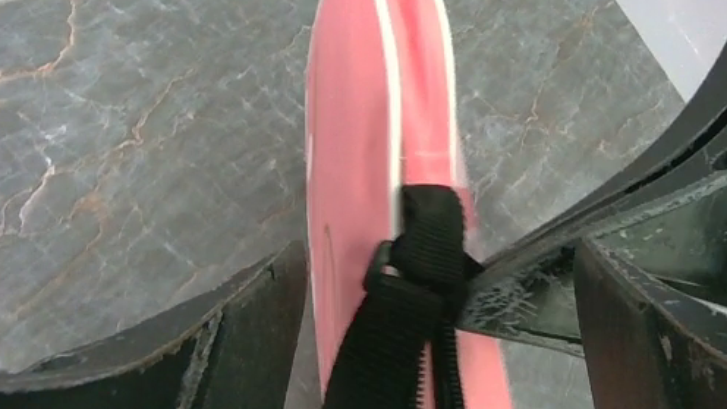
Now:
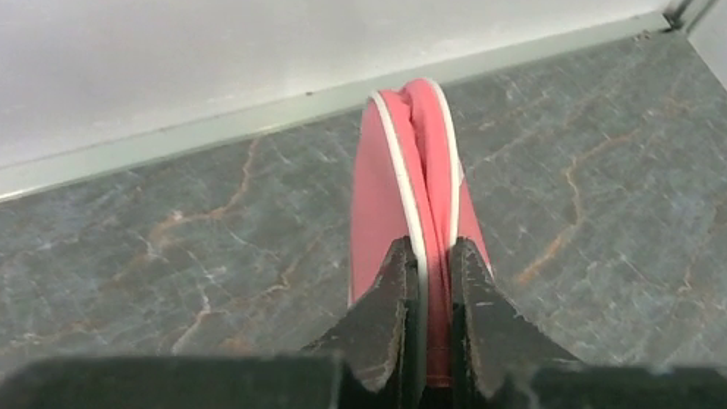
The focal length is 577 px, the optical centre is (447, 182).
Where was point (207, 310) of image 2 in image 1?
[52, 171]
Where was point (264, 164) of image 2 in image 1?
[92, 15]
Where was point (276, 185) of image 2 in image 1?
[110, 37]
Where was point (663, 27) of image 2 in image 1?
out of view
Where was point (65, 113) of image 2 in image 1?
out of view
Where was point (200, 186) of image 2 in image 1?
[17, 42]
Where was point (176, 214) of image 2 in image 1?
out of view
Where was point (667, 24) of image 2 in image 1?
out of view
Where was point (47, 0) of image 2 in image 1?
out of view
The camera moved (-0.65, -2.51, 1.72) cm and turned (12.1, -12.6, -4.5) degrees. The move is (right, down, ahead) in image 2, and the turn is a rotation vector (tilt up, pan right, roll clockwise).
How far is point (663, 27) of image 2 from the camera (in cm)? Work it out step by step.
Same point in image 1: out of view, so can't triangulate
Estimated depth ≈ 58.4 cm
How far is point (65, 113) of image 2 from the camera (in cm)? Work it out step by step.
Same point in image 1: out of view, so can't triangulate
Estimated depth ≈ 35.4 cm
